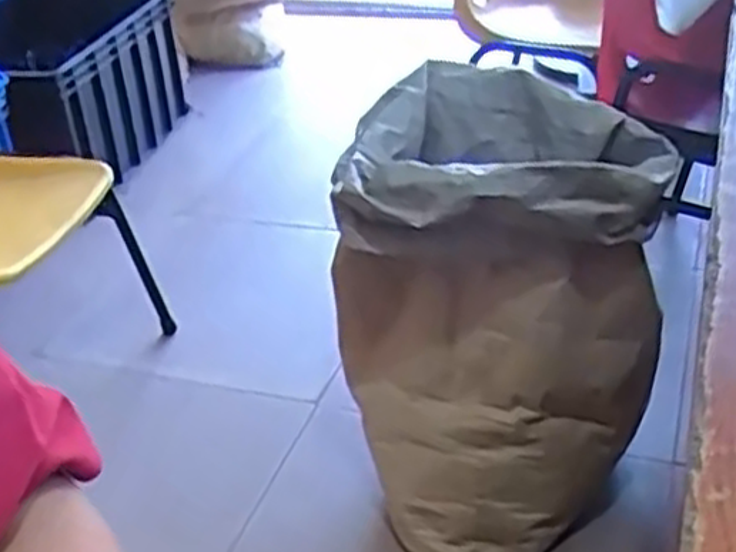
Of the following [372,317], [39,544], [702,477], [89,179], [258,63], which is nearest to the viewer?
[39,544]

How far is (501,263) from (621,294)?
0.129 metres

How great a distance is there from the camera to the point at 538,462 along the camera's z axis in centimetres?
103.7

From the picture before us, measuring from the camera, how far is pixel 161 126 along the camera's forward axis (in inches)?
82.73

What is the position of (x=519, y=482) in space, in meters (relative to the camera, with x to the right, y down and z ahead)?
(0.167, 0.227, 1.048)

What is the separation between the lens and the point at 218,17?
2456 mm

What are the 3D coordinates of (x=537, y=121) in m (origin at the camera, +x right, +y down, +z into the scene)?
(0.191, -0.174, 1.083)

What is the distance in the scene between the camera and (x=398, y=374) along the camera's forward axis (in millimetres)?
1105

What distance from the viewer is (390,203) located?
0.955 m

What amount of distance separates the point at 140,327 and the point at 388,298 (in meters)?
0.523

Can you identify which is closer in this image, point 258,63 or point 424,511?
point 424,511

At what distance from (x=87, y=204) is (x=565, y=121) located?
26.06 inches

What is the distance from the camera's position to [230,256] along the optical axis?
173.3 cm

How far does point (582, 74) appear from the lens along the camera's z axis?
1669 mm

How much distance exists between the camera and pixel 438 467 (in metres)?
1.069

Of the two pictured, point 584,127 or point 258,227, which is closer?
point 584,127

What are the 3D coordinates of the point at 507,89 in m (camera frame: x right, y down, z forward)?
(0.158, -0.212, 1.092)

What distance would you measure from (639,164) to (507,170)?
161 millimetres

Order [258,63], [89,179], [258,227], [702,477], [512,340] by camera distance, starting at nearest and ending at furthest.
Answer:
1. [702,477]
2. [512,340]
3. [89,179]
4. [258,227]
5. [258,63]

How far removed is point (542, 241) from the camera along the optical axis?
0.952 meters

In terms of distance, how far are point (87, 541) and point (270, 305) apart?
1.304 metres

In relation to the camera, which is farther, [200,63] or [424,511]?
[200,63]

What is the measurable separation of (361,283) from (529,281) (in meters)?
0.230
